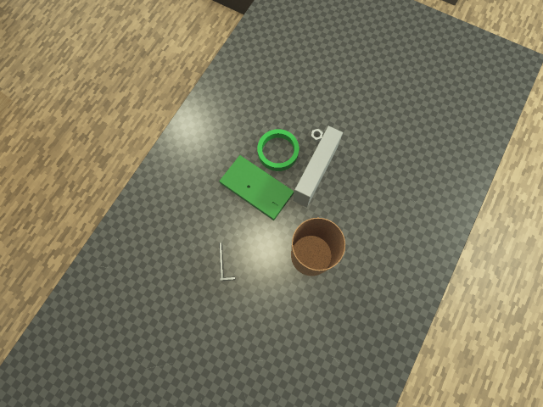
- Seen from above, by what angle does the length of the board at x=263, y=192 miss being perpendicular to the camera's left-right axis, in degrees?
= 52
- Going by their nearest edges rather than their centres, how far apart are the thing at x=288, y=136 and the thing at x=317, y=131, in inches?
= 1.5
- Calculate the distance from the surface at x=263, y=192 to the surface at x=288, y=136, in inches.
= 5.8
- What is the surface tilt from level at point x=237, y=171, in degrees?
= 0
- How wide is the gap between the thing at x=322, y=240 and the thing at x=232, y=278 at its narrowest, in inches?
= 5.1
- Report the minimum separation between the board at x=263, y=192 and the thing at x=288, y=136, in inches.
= 0.6
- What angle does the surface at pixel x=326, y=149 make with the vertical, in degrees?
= 90
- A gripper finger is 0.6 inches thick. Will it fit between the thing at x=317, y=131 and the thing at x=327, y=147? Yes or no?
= no
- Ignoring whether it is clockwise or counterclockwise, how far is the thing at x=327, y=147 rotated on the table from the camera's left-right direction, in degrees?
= 63
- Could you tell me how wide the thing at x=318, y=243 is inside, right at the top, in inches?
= 3.7
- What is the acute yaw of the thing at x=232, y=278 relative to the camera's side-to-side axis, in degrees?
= 85
